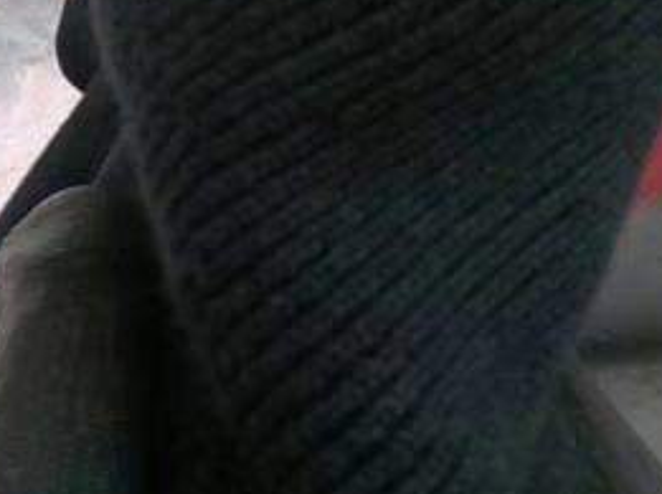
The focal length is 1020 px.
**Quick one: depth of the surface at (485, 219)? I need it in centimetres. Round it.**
I'd estimate 6 cm.

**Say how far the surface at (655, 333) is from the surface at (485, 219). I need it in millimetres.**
My estimate is 306 mm.

